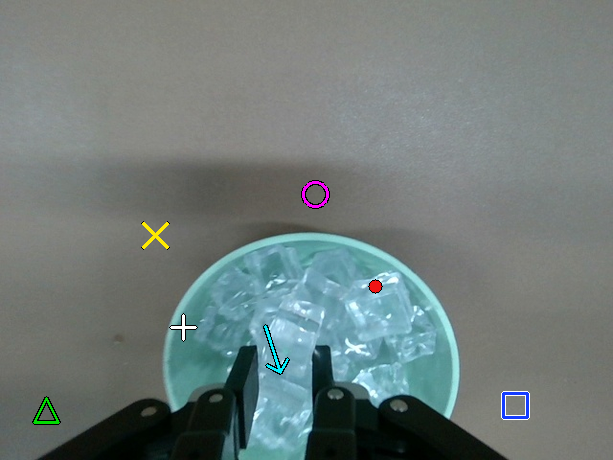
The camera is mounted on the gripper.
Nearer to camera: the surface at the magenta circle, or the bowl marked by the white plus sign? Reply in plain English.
The bowl marked by the white plus sign is closer.
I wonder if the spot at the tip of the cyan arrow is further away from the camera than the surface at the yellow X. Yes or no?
No.
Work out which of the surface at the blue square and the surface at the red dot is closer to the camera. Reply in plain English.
Should be the surface at the red dot.
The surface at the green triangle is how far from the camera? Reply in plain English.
That's 24.4 centimetres.
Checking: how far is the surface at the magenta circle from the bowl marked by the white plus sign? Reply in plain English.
I get 9.7 centimetres.
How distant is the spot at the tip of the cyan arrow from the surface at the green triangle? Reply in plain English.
Approximately 18.0 centimetres.
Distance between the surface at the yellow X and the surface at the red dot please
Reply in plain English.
Looks like 13.1 centimetres.
